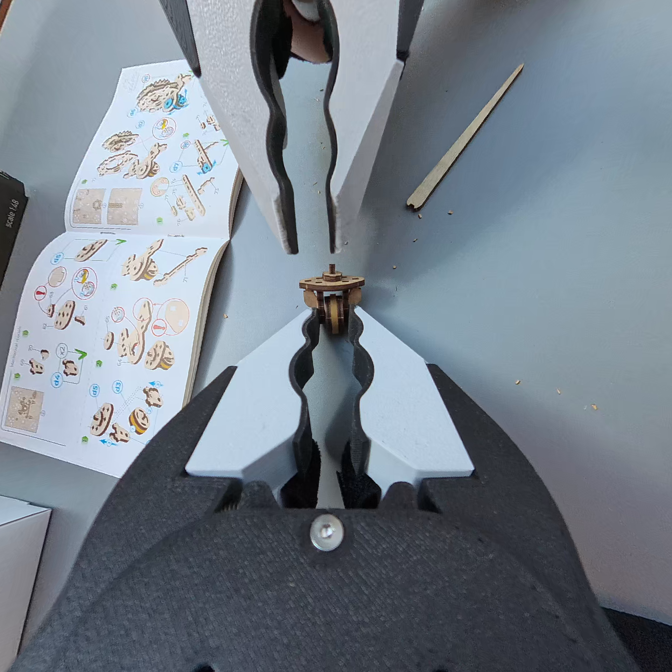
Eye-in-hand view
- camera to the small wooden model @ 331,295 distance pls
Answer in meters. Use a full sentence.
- Measured from the camera, the small wooden model @ 331,295 is 0.136 meters away.
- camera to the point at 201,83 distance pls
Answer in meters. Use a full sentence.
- Measured from the camera, the point at 201,83 is 0.097 meters away.
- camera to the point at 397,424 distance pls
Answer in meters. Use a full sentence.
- Measured from the camera, the point at 397,424 is 0.075 meters away.
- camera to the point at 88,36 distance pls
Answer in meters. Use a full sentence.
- Measured from the camera, the point at 88,36 is 0.264 meters away.
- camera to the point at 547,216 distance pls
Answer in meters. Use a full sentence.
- Measured from the camera, the point at 547,216 is 0.145 meters away.
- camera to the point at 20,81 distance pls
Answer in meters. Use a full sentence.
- Measured from the camera, the point at 20,81 is 0.272 meters away.
